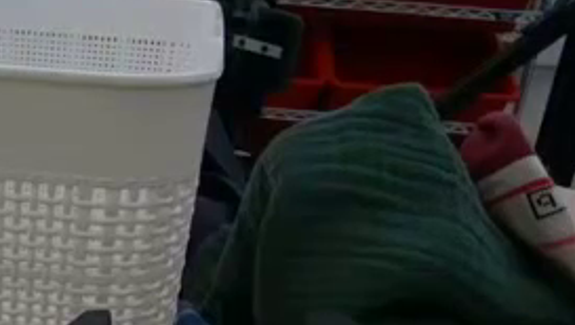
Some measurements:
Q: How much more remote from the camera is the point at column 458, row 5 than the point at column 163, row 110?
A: 2.072 meters
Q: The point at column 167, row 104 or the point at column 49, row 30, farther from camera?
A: The point at column 49, row 30
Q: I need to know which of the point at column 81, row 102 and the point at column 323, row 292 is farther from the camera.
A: The point at column 323, row 292
